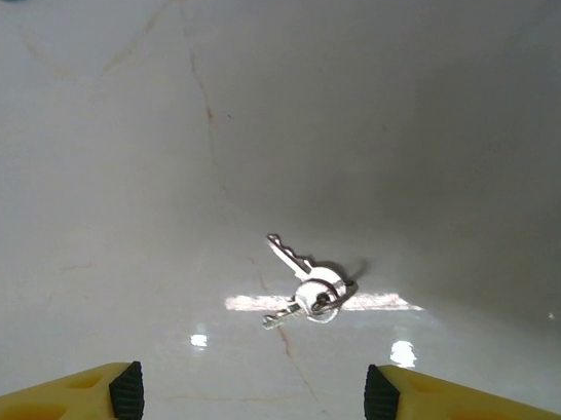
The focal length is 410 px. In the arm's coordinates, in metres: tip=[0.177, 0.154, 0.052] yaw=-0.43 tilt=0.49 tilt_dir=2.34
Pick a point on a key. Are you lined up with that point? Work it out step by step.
Key: pixel (304, 287)
Spot straight below the gripper: (310, 311)
Error right in the picture ~ -0.002 m
Error up in the picture ~ 0.009 m
Picture right, in the arm's axes = (cos(yaw), sin(yaw)) = (cos(-0.43), sin(-0.43)) = (0.909, -0.417)
Picture up, in the arm's axes = (-sin(yaw), cos(yaw)) = (0.417, 0.909)
Move = error right * picture right + error up * picture up = -0.002 * (0.909, -0.417) + 0.009 * (0.417, 0.909) = (0.002, 0.009) m
New position = tip + move = (0.177, 0.154) + (0.002, 0.009) = (0.179, 0.163) m
Length of the move = sqrt(0.002**2 + 0.009**2) = 0.009 m
Lined up (within 0.02 m)? 0.009 < 0.02, so yes
